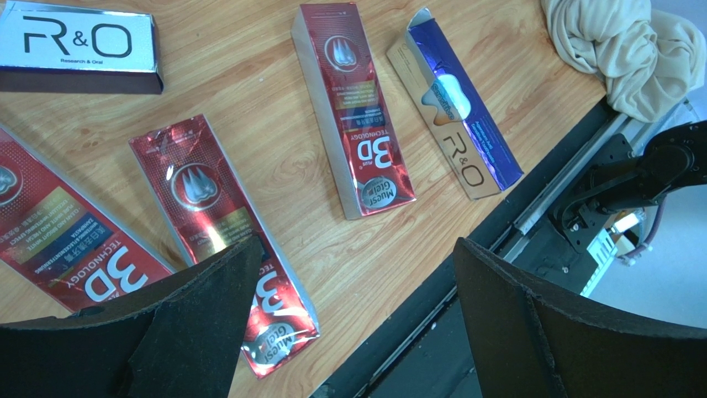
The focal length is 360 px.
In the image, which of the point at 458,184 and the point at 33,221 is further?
the point at 458,184

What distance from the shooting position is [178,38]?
1.010 ft

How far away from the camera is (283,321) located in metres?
0.272

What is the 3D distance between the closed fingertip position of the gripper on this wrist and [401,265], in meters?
0.216

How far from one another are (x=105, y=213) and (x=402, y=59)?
29.4cm

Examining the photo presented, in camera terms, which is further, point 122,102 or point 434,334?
point 434,334

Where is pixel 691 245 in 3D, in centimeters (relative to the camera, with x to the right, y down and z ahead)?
(51.0, 6.5, 54.3)

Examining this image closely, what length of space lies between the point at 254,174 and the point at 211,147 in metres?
0.053

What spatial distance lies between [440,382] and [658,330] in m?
0.330

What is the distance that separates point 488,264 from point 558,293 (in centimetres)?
2.4

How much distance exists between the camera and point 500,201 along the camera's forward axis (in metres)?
0.419

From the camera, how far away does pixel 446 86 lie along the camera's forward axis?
349mm

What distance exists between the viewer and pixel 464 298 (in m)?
0.134

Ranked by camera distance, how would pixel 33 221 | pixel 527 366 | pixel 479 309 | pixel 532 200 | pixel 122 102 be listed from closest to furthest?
1. pixel 527 366
2. pixel 479 309
3. pixel 33 221
4. pixel 122 102
5. pixel 532 200

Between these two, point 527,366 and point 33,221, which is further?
point 33,221

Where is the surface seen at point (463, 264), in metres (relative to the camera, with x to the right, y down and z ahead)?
(0.040, 0.024, 0.136)

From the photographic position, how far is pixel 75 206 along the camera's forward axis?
0.757ft

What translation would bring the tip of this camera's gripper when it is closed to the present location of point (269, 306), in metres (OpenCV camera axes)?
(-0.066, 0.059, 0.120)

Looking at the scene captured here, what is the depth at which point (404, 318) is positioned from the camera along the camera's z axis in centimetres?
36.3

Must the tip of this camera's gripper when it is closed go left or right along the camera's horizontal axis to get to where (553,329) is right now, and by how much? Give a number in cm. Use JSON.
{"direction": "right", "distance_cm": 4.2}

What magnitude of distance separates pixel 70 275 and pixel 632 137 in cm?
68.5

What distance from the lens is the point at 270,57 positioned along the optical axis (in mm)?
337

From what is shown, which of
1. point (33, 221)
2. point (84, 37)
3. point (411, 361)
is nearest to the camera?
point (33, 221)

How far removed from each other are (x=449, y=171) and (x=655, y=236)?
355 millimetres

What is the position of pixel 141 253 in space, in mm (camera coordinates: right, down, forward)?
(-147, 34, 241)

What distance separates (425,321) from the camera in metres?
0.367

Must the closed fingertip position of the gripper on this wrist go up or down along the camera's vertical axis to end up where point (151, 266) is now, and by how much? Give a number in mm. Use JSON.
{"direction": "down", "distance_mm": 25}
